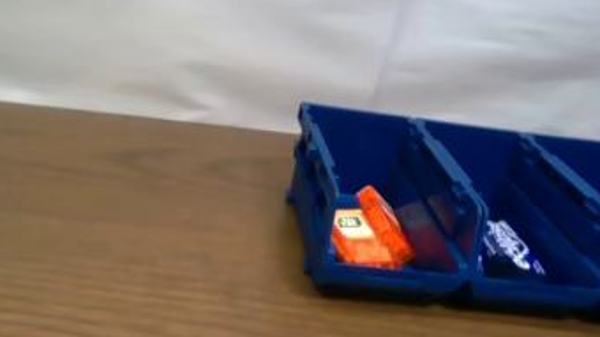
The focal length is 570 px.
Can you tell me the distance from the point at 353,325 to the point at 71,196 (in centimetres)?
24.0

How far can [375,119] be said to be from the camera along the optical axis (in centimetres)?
49.5

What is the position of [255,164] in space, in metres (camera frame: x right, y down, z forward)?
(-0.045, -0.003, 0.559)

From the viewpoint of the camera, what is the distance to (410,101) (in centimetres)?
64.1

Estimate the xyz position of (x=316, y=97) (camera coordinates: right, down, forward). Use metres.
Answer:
(0.015, -0.073, 0.619)

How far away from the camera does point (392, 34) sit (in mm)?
601

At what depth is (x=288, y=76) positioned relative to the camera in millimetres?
603

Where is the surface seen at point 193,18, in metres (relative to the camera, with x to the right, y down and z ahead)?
(-0.105, -0.146, 0.560)

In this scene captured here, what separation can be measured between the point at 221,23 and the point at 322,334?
33.2 centimetres

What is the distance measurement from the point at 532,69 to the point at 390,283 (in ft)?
1.199

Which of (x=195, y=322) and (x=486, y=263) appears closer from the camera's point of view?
(x=195, y=322)

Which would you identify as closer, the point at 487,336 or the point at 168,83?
the point at 487,336

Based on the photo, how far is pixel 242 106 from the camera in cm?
61.0

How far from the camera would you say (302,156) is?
1.532ft

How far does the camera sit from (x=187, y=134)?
23.09 inches

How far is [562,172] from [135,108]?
0.395 metres

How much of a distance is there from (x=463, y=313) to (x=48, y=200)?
0.322m

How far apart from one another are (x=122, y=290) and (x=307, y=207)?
0.152 meters

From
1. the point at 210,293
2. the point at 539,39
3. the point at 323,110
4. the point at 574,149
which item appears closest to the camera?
the point at 210,293

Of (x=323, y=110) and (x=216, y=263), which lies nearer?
(x=216, y=263)

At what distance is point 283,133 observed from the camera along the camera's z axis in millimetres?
633

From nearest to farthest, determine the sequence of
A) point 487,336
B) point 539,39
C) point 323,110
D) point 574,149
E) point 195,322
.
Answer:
1. point 195,322
2. point 487,336
3. point 323,110
4. point 574,149
5. point 539,39

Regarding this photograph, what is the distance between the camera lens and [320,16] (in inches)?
22.83
